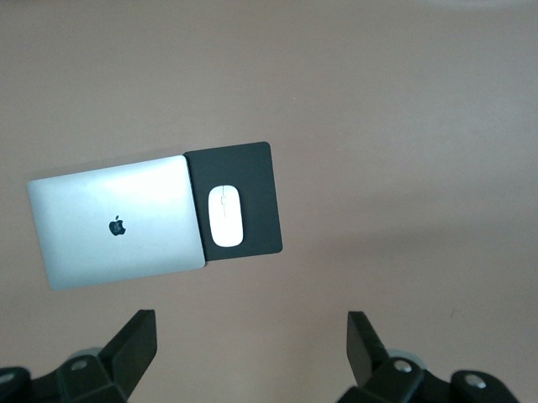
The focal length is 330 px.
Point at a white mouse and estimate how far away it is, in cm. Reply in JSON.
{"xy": [225, 215], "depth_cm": 58.8}
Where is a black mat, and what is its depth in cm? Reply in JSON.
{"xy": [261, 168], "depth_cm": 59.8}
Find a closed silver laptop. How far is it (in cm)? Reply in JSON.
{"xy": [118, 222], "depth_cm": 60.0}
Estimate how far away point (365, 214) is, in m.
0.604
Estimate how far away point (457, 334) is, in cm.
62.1
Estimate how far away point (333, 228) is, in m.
0.607
